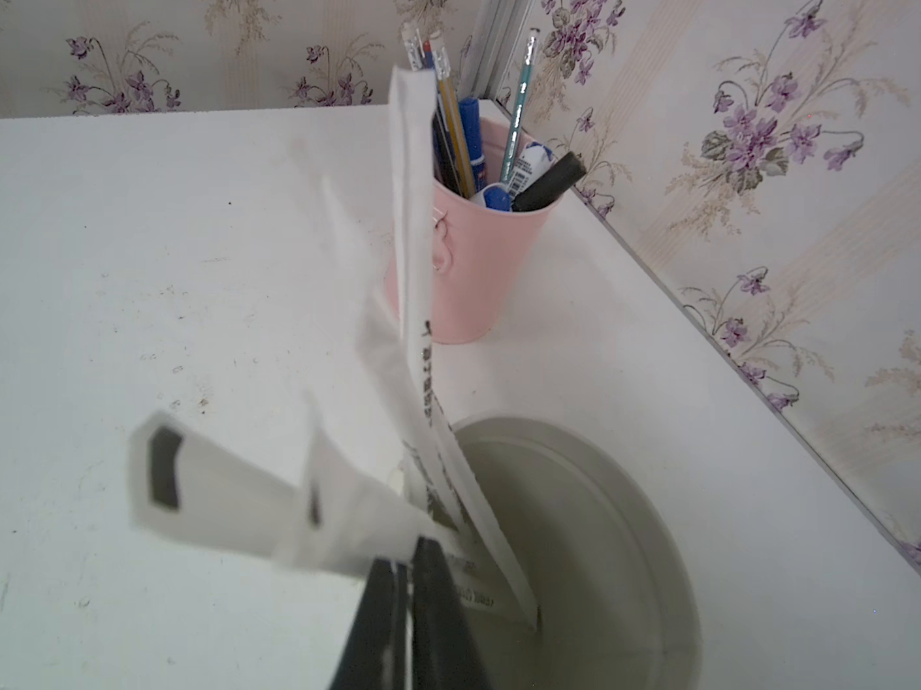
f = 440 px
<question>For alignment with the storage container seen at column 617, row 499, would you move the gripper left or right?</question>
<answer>Easy: right.</answer>
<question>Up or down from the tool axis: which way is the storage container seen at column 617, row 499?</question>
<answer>Go down.</answer>
